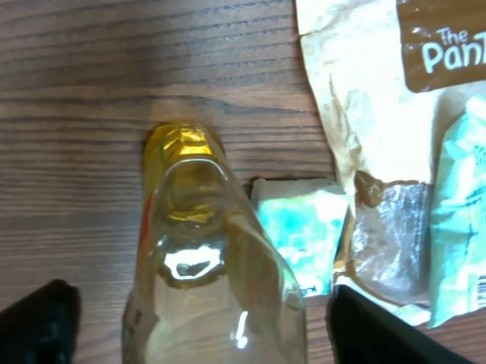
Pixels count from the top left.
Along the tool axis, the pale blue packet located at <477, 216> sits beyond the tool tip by 2.6 in.
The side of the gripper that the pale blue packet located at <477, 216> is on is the right.
